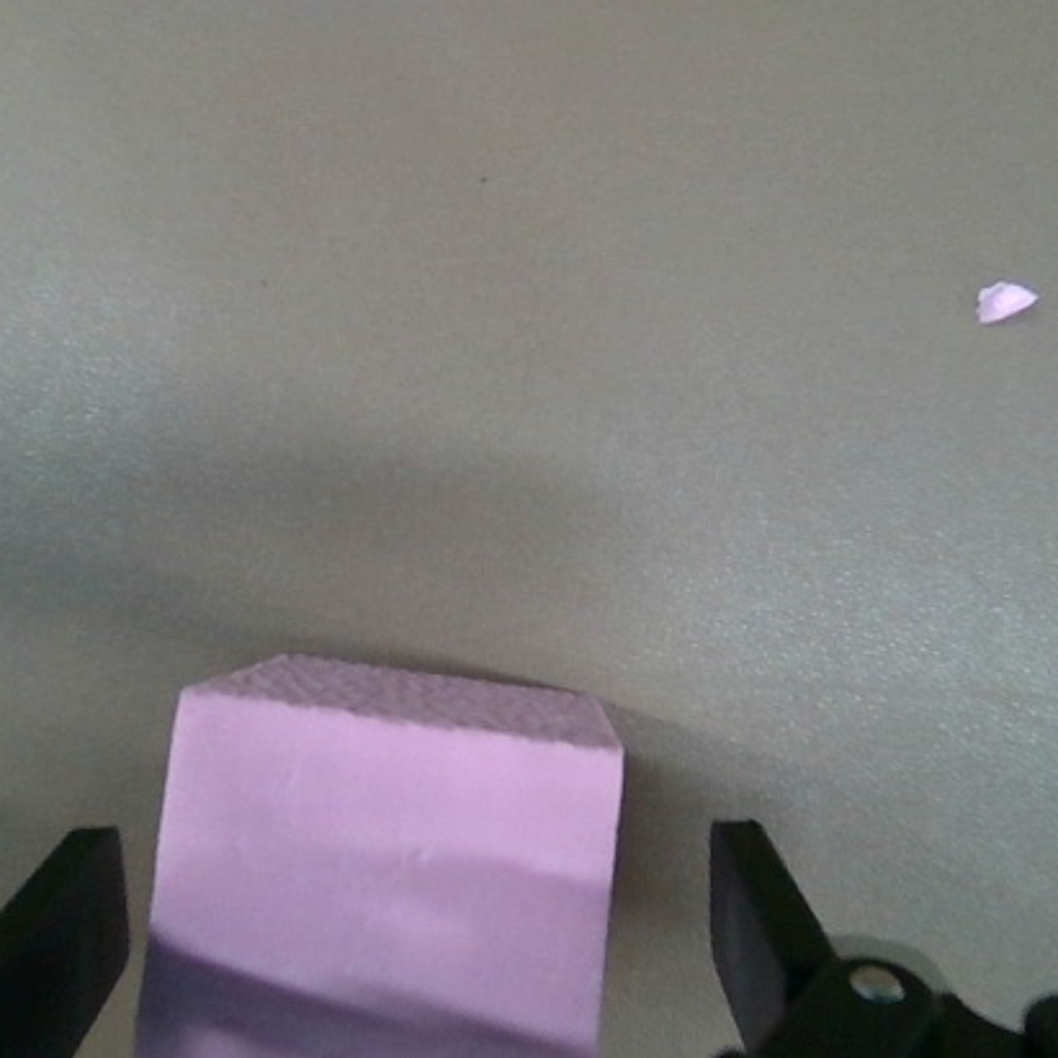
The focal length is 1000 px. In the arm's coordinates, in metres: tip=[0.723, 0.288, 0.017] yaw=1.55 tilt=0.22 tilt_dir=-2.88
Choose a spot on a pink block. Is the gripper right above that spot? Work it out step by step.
Pink block: at (389, 840)
Spot straight below the gripper: (418, 835)
Error right in the image ≈ 0.001 m
Error up in the image ≈ 0.010 m
Image right, in the arm's axes = (cos(yaw), sin(yaw)) = (cos(1.55), sin(1.55)) = (0.021, 1.000)
Image up, in the arm's axes = (-sin(yaw), cos(yaw)) = (-1.000, 0.021)
Move = error right × image right + error up × image up = 0.001 × (0.021, 1.000) + 0.010 × (-1.000, 0.021) = (-0.010, 0.001) m
Target = tip + move = (0.723, 0.288) + (-0.010, 0.001) = (0.713, 0.289) m
Distance to move = √((-0.010)² + 0.001²) = 0.010 m
Lined up (within 0.02 m)? 0.010 < 0.02, so yes
